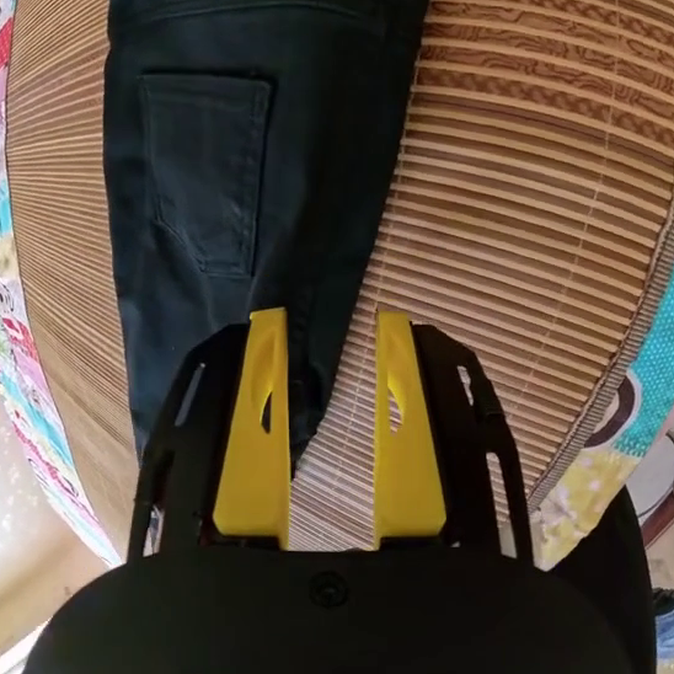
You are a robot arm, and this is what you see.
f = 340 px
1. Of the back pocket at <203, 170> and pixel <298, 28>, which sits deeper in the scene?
The back pocket at <203, 170>.
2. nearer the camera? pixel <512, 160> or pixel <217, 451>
Pixel <217, 451>.
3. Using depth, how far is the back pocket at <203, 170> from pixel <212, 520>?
15.1 cm.
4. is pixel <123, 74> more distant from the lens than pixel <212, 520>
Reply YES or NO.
YES.
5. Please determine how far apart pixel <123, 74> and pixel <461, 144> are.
18.2 cm.
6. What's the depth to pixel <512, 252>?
13.4 cm.
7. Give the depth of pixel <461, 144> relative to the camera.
12.5 cm.
